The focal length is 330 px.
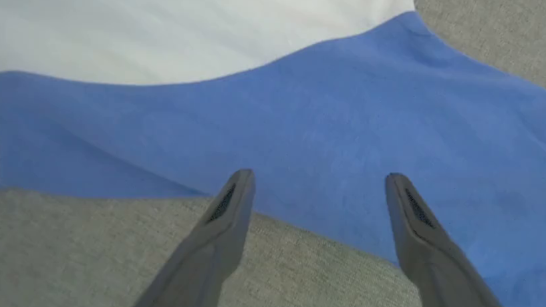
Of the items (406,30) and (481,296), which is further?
(406,30)

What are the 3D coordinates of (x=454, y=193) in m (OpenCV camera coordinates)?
(0.081, 0.018, 0.140)

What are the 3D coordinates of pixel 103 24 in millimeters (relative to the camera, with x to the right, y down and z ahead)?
(-72, -55, 147)

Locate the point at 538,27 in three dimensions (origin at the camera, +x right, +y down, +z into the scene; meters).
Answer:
(0.136, -0.065, 0.152)

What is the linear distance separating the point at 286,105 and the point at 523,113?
0.11 metres

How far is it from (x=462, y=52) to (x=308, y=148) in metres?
0.09

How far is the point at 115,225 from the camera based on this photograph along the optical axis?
0.14m

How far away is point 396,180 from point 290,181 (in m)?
0.05

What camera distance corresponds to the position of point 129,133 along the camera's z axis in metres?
0.14

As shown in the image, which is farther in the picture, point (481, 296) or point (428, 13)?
point (428, 13)

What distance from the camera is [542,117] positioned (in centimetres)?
14.2

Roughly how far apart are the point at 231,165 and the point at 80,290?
3.01 inches

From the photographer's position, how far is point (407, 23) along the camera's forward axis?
0.15m

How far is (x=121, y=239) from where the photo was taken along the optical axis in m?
0.14

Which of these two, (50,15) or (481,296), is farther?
(50,15)

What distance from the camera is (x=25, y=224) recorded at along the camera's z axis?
5.51 inches

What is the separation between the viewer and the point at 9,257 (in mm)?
139

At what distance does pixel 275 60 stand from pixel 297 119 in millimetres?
29

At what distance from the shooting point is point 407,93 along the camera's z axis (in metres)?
0.14

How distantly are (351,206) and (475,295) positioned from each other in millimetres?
76

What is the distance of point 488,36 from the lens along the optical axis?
149mm
